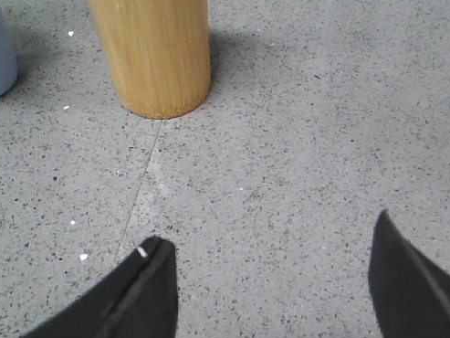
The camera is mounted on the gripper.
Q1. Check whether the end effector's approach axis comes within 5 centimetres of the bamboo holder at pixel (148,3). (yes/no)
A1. no

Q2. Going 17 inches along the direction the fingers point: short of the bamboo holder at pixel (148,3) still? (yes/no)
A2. no

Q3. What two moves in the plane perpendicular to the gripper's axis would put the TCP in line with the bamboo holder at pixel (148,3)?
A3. left 7.4 centimetres, then up 5.4 centimetres

